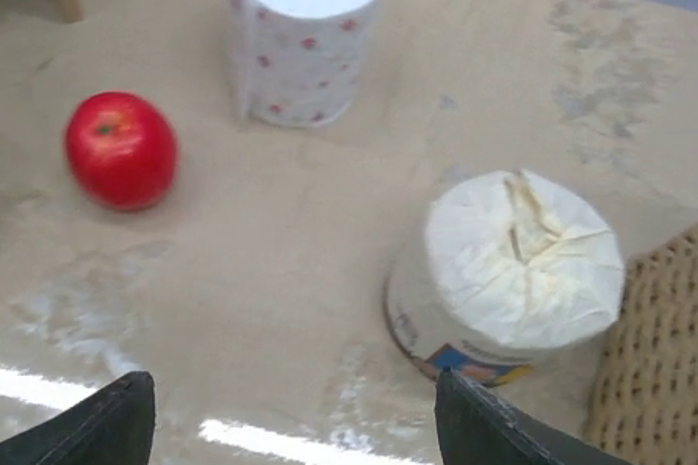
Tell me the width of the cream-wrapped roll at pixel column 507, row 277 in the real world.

146 mm.

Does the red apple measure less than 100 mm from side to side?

Yes.

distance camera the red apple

396 mm.

